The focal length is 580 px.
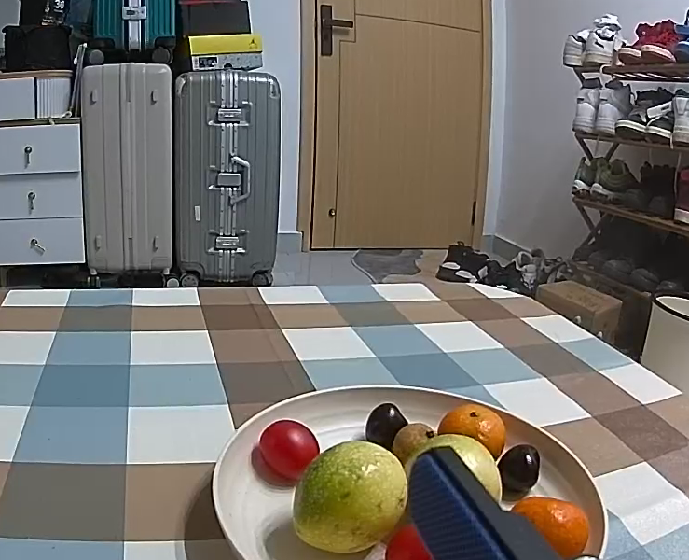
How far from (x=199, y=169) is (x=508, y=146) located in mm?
1506

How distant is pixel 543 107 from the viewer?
89.87 inches

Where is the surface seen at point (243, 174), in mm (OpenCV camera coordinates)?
(-314, -338, 1789)

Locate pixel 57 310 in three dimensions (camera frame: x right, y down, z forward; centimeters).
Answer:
(-25.8, 2.8, 47.2)

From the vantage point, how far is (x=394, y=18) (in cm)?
229.5

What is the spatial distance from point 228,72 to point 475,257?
114.1 cm

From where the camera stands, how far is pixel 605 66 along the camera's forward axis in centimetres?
157.4

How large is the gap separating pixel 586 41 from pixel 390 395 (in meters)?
1.703

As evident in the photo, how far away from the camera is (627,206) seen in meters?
1.569

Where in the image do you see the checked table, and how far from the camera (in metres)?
(94, 405), 0.332 metres

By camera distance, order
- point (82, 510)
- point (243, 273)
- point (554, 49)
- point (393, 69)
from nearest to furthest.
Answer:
point (82, 510) < point (243, 273) < point (554, 49) < point (393, 69)

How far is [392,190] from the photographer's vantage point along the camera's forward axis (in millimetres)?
2524

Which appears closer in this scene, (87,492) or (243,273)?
(87,492)

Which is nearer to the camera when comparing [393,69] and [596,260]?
[596,260]

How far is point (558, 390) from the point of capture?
1.421 ft

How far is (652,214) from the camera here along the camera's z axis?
1482 mm

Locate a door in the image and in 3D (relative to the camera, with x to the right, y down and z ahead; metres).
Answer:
(390, 22), at (0.251, -1.080, 2.295)

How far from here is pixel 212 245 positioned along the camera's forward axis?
71.92 inches

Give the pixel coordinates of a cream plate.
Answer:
[241, 514]

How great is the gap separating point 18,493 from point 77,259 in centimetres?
165.7
